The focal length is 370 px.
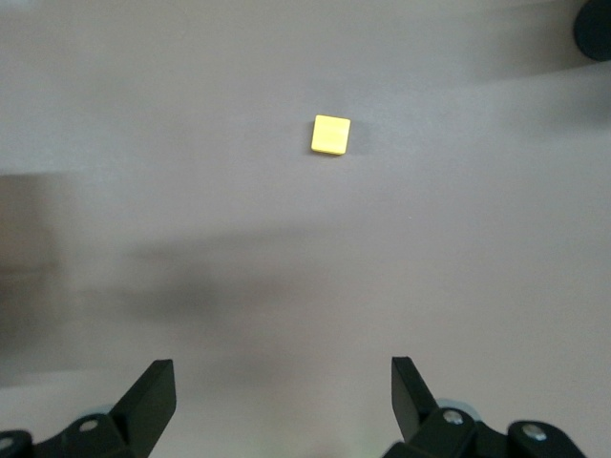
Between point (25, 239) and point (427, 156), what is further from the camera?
point (25, 239)

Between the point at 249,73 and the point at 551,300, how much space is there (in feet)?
1.99

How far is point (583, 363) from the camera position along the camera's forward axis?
0.62 metres

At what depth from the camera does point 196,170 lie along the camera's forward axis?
591 mm

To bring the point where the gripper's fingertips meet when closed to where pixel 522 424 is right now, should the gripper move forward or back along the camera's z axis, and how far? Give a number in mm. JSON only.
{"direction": "back", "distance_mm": 66}

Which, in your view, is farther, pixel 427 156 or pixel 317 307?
pixel 317 307

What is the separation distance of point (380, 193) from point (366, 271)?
13.0 cm

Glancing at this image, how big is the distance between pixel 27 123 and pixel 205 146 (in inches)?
11.51

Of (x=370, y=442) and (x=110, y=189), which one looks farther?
(x=370, y=442)

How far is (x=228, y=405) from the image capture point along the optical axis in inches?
25.91

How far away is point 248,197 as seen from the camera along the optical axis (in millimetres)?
596

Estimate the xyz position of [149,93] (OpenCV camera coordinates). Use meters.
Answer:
(-0.248, -0.214, 0.575)

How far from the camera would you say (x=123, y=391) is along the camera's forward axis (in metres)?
0.66

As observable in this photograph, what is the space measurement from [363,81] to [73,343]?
2.178ft

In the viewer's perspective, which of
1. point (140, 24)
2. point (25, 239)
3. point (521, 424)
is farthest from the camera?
point (25, 239)

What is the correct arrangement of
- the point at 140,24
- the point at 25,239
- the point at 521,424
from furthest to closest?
the point at 25,239, the point at 140,24, the point at 521,424

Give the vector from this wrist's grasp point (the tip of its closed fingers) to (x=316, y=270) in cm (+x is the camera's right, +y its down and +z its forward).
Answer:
(2.5, 0.6, 44.7)

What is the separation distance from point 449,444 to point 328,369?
0.58 m

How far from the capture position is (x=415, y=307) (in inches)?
24.21

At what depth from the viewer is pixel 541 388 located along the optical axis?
0.63 meters

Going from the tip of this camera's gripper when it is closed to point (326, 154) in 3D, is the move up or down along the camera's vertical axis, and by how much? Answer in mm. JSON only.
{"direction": "up", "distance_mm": 180}

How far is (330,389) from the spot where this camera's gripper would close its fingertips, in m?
0.53

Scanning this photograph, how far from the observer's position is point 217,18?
553 millimetres

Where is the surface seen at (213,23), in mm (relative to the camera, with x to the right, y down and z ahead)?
(-143, -314, 554)

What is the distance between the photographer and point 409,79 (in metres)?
0.56

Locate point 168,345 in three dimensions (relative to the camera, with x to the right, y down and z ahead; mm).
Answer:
(-244, 202, 643)

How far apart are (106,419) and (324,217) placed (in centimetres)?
50.5
